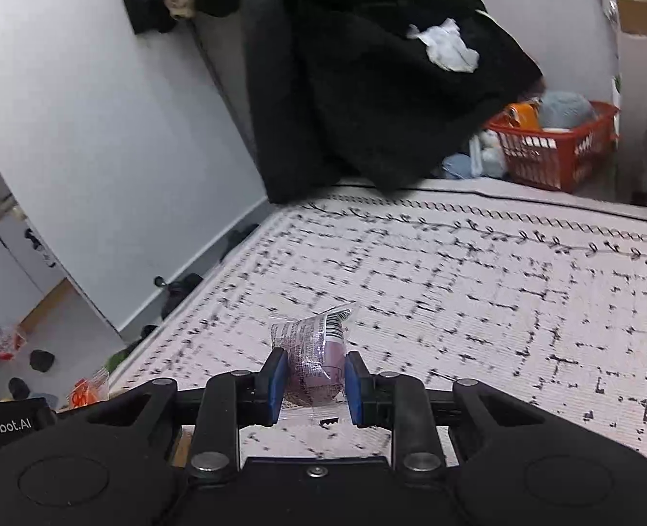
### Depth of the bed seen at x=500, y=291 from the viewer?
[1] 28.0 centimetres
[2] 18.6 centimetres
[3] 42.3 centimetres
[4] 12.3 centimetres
[1] 28.0 centimetres

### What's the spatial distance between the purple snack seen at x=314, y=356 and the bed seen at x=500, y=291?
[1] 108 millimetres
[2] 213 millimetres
[2] 213 millimetres

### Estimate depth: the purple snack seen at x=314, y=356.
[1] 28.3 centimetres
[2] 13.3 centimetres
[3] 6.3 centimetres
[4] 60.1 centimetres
[2] 13.3 centimetres

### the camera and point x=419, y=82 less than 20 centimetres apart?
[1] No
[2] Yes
[1] No

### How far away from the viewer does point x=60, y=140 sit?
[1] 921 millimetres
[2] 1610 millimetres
[1] 921 millimetres

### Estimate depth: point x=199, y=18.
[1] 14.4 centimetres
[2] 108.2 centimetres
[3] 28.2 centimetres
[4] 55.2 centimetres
[2] 108.2 centimetres

